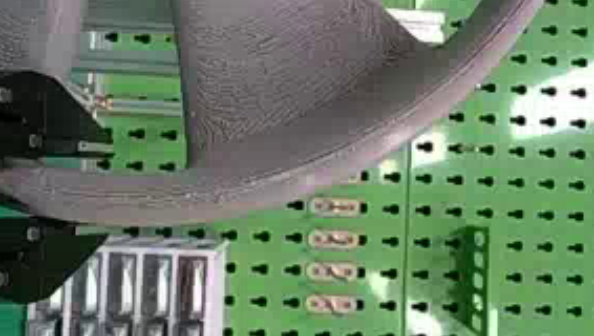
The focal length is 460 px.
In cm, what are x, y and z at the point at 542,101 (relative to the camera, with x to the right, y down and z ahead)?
(39.3, -10.5, 73.1)

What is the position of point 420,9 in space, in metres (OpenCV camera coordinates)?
(0.197, -0.252, 0.734)

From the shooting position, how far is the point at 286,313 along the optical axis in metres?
0.687

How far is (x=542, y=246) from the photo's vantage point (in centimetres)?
71.8

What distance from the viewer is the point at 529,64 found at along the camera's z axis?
2.413 feet

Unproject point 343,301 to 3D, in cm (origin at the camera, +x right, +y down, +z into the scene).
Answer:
(7.1, 20.6, 69.1)

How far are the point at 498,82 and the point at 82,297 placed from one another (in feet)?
2.221

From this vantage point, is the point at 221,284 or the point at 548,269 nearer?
the point at 221,284

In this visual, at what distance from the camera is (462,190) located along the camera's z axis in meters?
0.714

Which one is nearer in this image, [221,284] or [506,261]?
[221,284]

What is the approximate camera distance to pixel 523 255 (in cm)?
71.0

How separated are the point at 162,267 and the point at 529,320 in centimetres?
56.6

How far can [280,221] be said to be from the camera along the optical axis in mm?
697

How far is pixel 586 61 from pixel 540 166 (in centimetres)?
19.0

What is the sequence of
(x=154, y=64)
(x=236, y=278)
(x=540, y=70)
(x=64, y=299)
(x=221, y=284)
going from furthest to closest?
(x=540, y=70) > (x=236, y=278) > (x=221, y=284) > (x=64, y=299) > (x=154, y=64)

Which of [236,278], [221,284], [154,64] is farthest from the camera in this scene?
[236,278]

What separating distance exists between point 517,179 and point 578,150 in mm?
110

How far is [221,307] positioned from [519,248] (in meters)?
0.473

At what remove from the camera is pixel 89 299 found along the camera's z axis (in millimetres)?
530

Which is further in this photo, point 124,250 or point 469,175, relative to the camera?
point 469,175

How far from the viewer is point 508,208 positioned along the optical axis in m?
0.715

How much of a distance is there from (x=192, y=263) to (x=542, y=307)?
1.816 ft

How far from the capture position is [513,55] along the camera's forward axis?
73.8 cm
